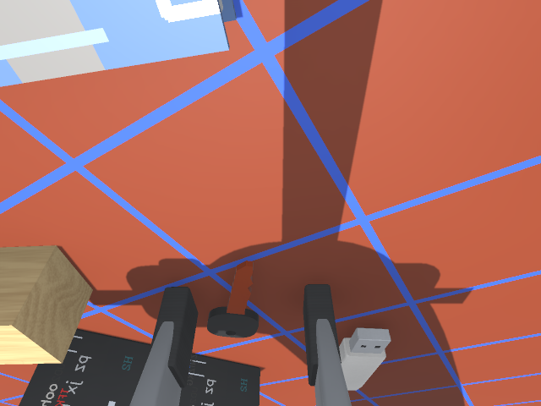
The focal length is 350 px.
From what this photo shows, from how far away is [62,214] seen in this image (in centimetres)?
8.7

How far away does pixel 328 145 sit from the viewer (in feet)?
0.234

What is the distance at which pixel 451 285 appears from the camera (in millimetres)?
109

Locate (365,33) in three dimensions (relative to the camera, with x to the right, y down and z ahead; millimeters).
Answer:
(15, -27, 55)

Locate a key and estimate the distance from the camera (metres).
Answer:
(236, 311), 0.117 metres

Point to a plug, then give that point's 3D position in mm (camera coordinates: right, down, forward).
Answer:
[363,354], at (35, 58, 132)

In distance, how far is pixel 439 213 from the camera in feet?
0.280

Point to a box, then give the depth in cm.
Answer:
(120, 370), 13.1 cm

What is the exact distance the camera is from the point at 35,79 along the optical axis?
4.8 cm

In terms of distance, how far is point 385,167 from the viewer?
0.075 metres

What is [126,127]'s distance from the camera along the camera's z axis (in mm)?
69

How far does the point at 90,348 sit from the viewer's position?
0.430 ft
